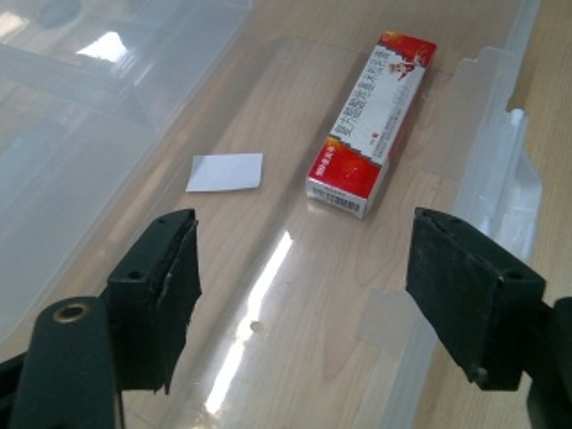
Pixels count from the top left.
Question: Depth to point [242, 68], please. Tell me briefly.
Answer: 32.3 cm or so.

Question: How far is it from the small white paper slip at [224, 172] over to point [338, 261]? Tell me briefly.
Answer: Around 10.2 cm.

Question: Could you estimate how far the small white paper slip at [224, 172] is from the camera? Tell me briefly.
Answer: About 27.3 cm from the camera.

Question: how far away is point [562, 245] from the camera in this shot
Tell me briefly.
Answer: Somewhere near 23.5 cm.

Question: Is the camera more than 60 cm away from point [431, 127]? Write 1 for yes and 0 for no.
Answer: 0

